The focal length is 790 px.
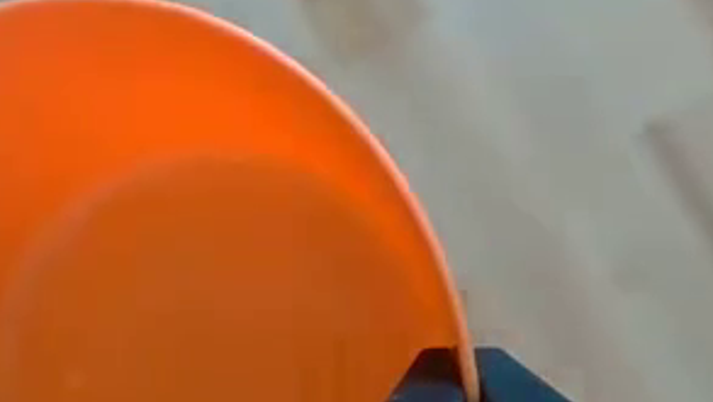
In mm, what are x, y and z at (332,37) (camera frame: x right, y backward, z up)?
(-9, -316, 63)

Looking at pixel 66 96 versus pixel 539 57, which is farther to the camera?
pixel 539 57

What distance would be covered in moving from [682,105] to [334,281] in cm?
21.2

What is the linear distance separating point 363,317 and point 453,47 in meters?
0.195

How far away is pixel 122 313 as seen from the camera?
14.8 centimetres

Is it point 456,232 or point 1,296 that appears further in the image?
point 456,232

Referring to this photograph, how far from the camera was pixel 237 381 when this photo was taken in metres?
0.142

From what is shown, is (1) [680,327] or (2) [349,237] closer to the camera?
(2) [349,237]

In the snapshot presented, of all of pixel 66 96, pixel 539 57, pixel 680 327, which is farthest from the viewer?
pixel 539 57

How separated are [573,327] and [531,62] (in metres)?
0.103

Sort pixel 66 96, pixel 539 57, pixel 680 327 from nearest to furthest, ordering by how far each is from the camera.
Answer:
pixel 66 96 → pixel 680 327 → pixel 539 57

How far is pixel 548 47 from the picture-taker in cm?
30.8

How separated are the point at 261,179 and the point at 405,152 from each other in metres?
0.167

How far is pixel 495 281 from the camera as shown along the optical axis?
295mm

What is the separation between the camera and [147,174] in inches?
5.81

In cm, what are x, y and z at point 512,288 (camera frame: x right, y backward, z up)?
(5.9, -29.4, -3.3)

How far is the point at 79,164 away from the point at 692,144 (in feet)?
0.768

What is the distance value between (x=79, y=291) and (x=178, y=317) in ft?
0.066

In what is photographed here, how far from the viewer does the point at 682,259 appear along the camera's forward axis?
11.42 inches

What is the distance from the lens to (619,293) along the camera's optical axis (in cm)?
29.0

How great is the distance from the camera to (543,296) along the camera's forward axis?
292 millimetres

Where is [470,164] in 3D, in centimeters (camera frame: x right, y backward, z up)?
(4.4, -30.3, 1.4)

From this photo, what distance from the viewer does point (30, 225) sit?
149 mm
